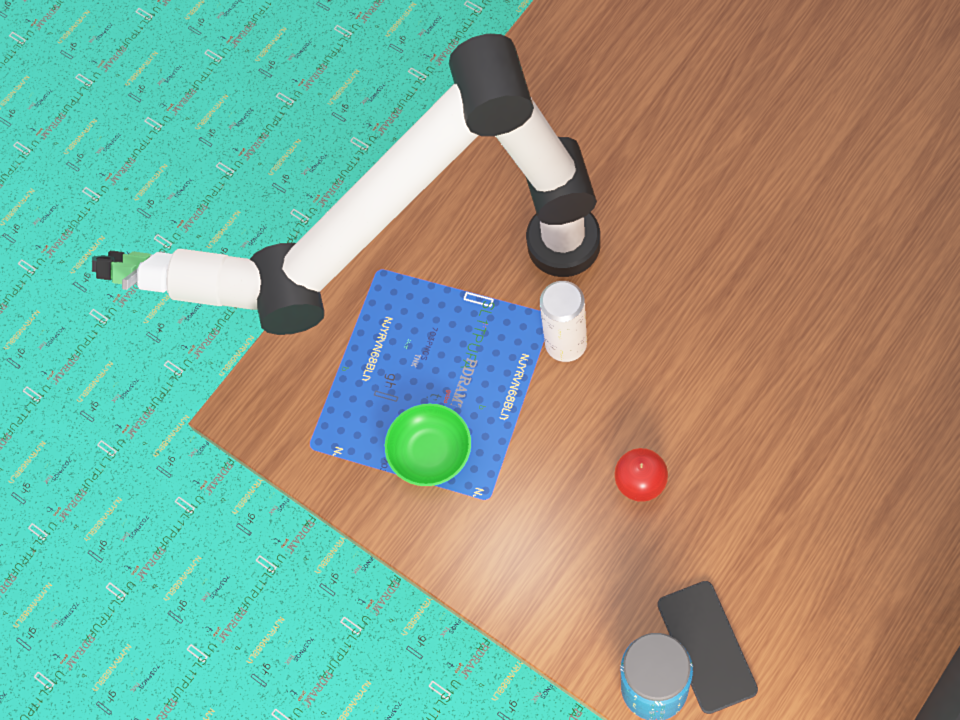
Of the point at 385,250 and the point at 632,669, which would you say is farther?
the point at 385,250

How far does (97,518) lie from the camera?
2.536 meters

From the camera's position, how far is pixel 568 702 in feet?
7.690

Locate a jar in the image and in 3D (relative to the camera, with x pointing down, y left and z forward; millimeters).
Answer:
(655,676), at (336, -186, 1559)

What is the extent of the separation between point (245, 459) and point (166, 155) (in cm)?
113.4

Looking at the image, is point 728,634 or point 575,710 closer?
point 728,634

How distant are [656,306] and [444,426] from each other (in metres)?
0.311

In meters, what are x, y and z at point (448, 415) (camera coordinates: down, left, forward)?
(0.069, 0.039, 1.818)

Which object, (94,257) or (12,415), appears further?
(12,415)

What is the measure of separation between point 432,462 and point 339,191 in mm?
1047

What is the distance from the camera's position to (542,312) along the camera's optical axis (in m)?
1.742

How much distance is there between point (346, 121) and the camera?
2.796 meters

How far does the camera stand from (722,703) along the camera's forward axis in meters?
1.666

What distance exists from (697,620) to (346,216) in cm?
61.7

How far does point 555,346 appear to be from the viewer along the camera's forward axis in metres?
1.807

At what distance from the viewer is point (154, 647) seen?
2.440 metres

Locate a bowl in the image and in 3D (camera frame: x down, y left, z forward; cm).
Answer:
(427, 444), at (10.5, 6.5, 182.1)

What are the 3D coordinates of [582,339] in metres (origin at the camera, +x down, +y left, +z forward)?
(-0.025, -0.126, 1.808)

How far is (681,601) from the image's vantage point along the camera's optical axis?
1.714m
